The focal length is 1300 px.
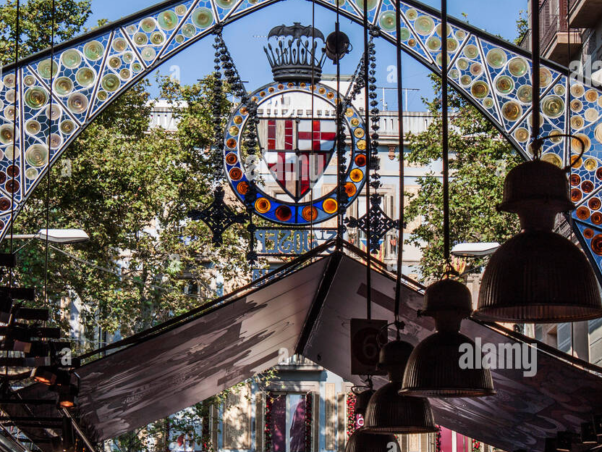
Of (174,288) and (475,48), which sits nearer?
(475,48)

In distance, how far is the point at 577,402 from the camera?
1229cm

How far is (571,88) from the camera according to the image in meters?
13.3

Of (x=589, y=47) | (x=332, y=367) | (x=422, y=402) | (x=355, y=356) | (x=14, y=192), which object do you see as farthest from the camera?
(x=589, y=47)

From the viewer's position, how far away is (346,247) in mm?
11558

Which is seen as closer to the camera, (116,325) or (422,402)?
(422,402)

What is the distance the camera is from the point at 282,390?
39.1 metres

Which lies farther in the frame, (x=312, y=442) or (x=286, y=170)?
(x=312, y=442)

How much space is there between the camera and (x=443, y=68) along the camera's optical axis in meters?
5.46

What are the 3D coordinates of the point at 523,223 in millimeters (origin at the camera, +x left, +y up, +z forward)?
(-770, 9, 4499)

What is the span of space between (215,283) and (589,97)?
23922 mm

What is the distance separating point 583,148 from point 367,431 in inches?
185

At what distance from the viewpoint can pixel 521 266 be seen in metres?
4.45

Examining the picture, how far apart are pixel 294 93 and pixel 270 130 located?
0.49 meters

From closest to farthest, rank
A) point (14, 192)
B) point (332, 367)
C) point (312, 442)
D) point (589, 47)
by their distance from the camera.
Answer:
point (14, 192) → point (332, 367) → point (589, 47) → point (312, 442)

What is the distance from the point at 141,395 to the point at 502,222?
10.8 m

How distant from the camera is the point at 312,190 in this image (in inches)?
545

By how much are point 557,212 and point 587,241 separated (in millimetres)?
8152

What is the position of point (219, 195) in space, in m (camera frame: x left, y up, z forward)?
(0.87, 0.33, 13.79)

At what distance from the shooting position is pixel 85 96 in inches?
533

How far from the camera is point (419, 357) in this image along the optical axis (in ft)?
19.7

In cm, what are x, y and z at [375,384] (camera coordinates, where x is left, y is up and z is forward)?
(-95, -201, 1646)

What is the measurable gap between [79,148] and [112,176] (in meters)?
0.88
